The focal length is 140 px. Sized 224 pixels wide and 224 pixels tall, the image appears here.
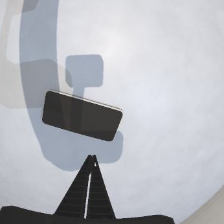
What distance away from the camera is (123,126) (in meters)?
0.270

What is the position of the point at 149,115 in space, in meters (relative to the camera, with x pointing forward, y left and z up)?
(0.266, -0.071, -0.007)

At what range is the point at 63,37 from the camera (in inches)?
7.97

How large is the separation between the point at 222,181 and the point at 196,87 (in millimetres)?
455

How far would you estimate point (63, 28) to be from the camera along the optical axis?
0.197 meters

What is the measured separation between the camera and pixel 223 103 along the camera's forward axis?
0.881 feet

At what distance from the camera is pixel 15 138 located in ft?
0.873

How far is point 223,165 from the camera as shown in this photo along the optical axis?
359mm

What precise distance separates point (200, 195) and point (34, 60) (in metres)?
0.670

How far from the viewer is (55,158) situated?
0.953 ft

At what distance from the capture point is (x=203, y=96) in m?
0.258

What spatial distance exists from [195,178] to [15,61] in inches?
21.73

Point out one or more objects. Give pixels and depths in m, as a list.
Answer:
- phone (81, 115): 0.247 m

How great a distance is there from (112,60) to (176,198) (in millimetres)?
475

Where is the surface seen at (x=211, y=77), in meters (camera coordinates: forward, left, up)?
(0.244, -0.211, 0.071)
